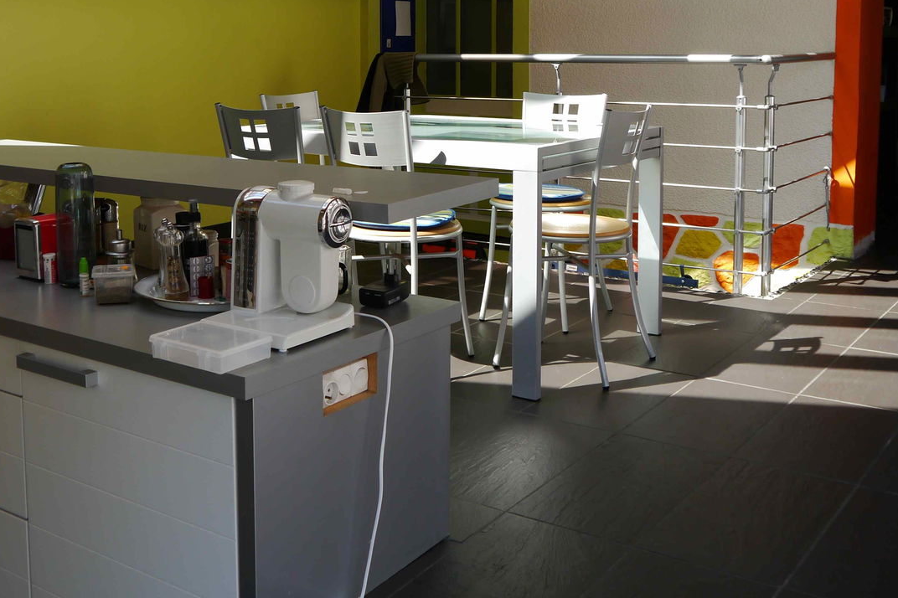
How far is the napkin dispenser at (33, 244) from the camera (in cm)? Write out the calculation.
Edges: (40, 214), (41, 282)
Physical span ≈ 16.1 cm
Span in the image = √((41 − 40)² + (282 − 214)²) = 68 px
Focal length ≈ 1080 px
Distance = focal length × physical span ÷ span in the image = 1080 × 16.1 ÷ 68 = 255.7 cm
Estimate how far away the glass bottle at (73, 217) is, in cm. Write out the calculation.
Edges: (73, 162), (78, 286)
Physical span ≈ 27.9 cm
Span in the image = √((78 − 73)² + (286 − 162)²) = 124 px
Distance = focal length × physical span ÷ span in the image = 1080 × 27.9 ÷ 124 = 243.0 cm
